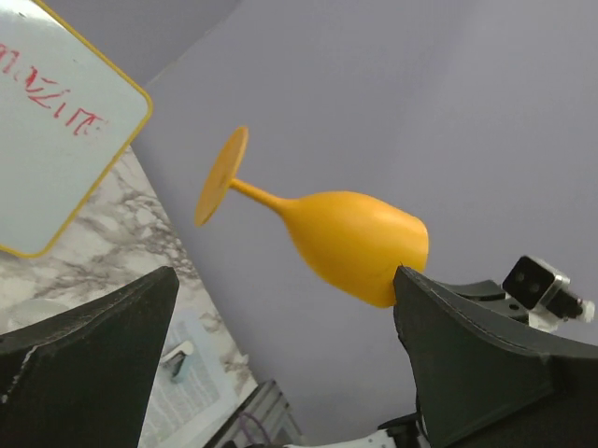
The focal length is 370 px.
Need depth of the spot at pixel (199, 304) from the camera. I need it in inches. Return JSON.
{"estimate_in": 30.5}
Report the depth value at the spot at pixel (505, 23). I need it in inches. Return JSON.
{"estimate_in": 24.6}
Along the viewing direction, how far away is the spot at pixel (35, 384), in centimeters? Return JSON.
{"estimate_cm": 7.0}
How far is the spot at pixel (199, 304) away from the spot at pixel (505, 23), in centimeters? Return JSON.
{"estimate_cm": 78.3}
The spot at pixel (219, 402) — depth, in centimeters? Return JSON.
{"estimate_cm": 67.1}
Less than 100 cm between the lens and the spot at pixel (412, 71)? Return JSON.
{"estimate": true}
